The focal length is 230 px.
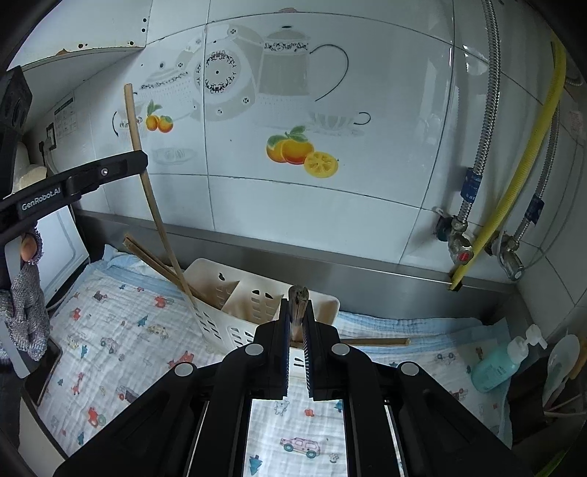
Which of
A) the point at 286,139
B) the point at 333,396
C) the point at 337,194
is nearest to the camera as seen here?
the point at 333,396

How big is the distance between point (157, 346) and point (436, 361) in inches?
19.75

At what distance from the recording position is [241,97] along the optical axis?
0.247 m

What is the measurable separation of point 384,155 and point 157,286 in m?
0.484

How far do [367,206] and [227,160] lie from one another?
0.713ft

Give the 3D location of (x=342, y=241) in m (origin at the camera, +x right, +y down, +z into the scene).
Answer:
(0.080, -0.012, 0.357)

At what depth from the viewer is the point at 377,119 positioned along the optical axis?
0.770 ft

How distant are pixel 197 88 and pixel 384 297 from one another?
0.454 m

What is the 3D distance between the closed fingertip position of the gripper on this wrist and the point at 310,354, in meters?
0.052

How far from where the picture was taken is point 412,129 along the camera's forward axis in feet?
0.751

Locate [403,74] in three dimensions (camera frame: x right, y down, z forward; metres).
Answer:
(0.135, -0.213, 0.187)

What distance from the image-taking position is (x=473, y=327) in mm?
348

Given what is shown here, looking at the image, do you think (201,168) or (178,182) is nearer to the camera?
(201,168)

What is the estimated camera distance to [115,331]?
318 millimetres

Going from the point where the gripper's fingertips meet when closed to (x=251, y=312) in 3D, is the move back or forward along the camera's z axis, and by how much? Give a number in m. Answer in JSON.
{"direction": "forward", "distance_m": 0.177}

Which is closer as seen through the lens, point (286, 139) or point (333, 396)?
point (333, 396)

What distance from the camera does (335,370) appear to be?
0.231ft

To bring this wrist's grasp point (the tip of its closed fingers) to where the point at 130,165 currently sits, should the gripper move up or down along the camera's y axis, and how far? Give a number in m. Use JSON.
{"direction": "up", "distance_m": 0.099}

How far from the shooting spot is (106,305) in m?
0.358

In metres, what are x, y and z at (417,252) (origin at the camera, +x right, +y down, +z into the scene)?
(0.208, 0.005, 0.336)

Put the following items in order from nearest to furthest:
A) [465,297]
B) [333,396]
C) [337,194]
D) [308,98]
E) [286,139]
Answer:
[333,396]
[308,98]
[286,139]
[337,194]
[465,297]

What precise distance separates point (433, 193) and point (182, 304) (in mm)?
472

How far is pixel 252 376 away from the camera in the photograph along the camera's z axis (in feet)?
0.221

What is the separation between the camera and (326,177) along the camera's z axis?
299 millimetres

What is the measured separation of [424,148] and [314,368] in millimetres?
294

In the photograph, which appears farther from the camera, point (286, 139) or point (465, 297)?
point (465, 297)

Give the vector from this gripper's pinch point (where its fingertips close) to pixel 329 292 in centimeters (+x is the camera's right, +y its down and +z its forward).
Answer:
(6.4, 3.9, 26.2)
